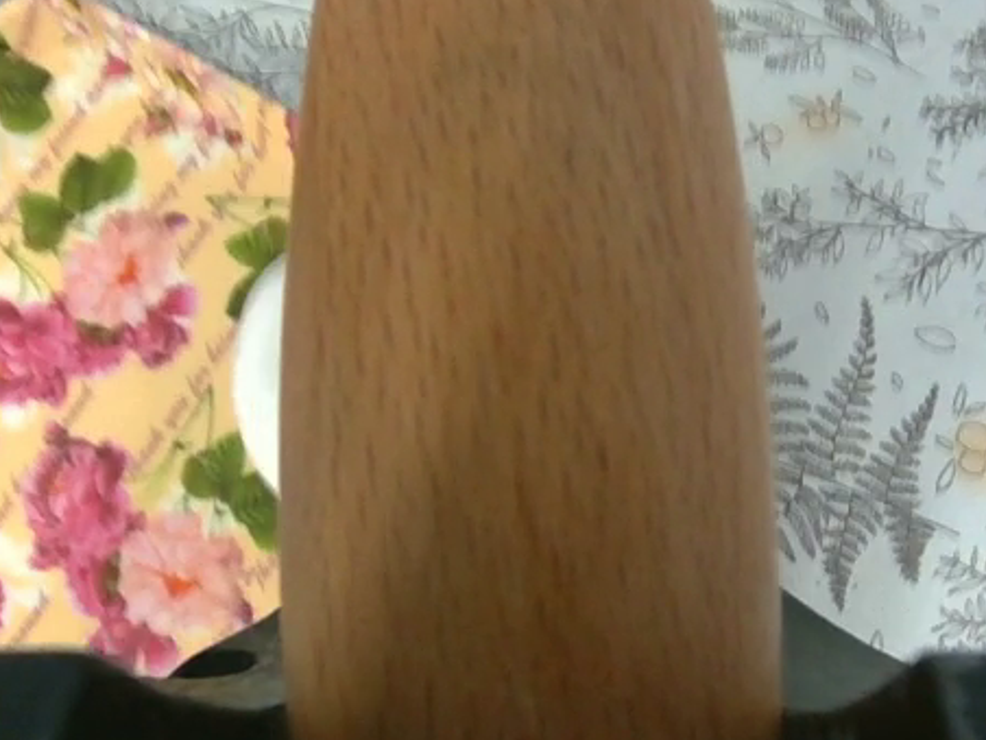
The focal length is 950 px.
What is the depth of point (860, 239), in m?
0.247
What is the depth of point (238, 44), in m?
0.267
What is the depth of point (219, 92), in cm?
26.1
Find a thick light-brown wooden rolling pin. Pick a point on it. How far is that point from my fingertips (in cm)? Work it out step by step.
Where the fingertips would meet: at (547, 489), depth ~ 14.9 cm
Thick light-brown wooden rolling pin: at (533, 597), depth ~ 4.9 cm
Forward = object depth - fingertip depth = 4.9 - 14.9 = -10.0 cm
Right of the fingertips ~ 0.0 cm
Down from the fingertips ~ -0.7 cm
Straight-line distance = sqrt(forward**2 + right**2 + down**2) = sqrt((-10.0)**2 + 0.0**2 + (-0.7)**2) = 10.0 cm
